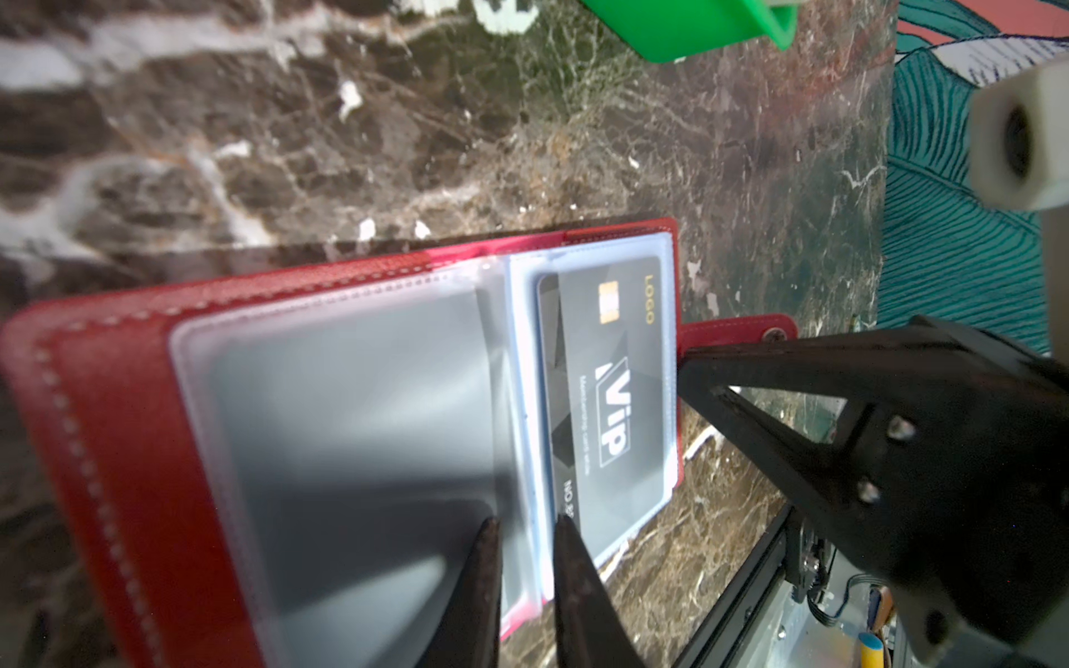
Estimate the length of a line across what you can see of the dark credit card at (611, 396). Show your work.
True span ≈ 8.5 cm
Edges: (603, 266), (620, 537)
Span in the image = √((620 − 603)² + (537 − 266)²) = 272 px
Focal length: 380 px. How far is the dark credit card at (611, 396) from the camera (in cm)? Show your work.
Distance = focal length × true span / span in the image = 380 × 8.5 / 272 = 11.9 cm
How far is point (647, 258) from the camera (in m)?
0.12
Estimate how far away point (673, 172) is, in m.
0.15
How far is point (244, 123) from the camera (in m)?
0.06
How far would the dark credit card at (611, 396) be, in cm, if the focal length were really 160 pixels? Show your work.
Distance = focal length × true span / span in the image = 160 × 8.5 / 272 = 5.0 cm
